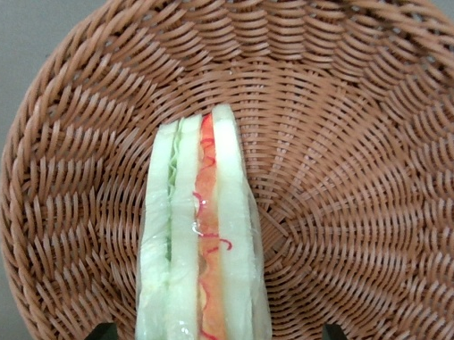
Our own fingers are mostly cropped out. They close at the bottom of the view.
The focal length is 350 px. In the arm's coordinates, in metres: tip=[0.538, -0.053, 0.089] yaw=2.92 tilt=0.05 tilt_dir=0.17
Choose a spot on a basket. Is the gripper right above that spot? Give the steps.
Basket: at (385, 147)
Where the gripper would land: (222, 329)
Error right in the picture: about 0.096 m
Error up in the picture: about 0.084 m
Picture right, in the arm's axes = (cos(yaw), sin(yaw)) = (cos(2.92), sin(2.92)) = (-0.976, 0.220)
Picture up, in the arm's axes = (-sin(yaw), cos(yaw)) = (-0.220, -0.976)
Move = error right * picture right + error up * picture up = 0.096 * (-0.976, 0.220) + 0.084 * (-0.220, -0.976) = (-0.112, -0.061) m
New position = tip + move = (0.538, -0.053) + (-0.112, -0.061) = (0.426, -0.114) m
Length of the move = sqrt((-0.112)^2 + (-0.061)^2) = 0.128 m
Lined up (within 0.02 m)? 0.128 >= 0.02, so no
